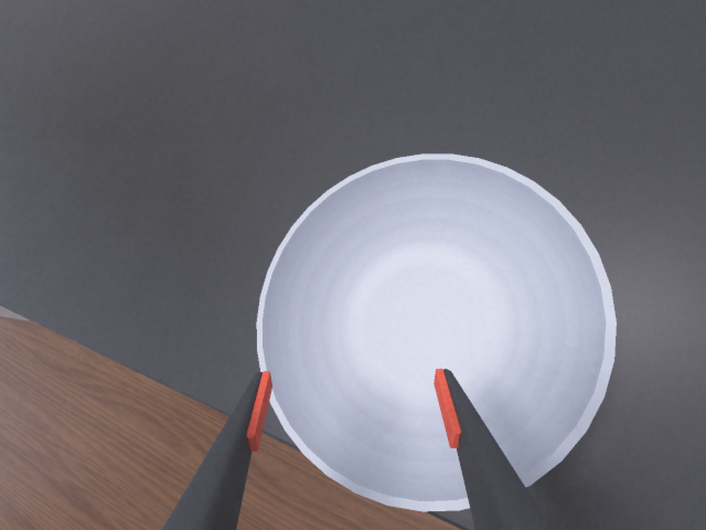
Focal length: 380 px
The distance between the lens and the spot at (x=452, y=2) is 9.6 inches.
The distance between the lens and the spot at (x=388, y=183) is 7.3 inches.
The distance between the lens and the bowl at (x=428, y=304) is 7.2 inches.
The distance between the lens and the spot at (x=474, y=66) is 8.7 inches.
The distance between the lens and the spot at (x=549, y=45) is 8.2 inches.
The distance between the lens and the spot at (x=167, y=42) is 13.6 inches.
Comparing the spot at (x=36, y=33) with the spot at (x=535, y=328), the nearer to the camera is the spot at (x=535, y=328).
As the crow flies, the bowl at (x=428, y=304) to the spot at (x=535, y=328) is 1.9 inches.
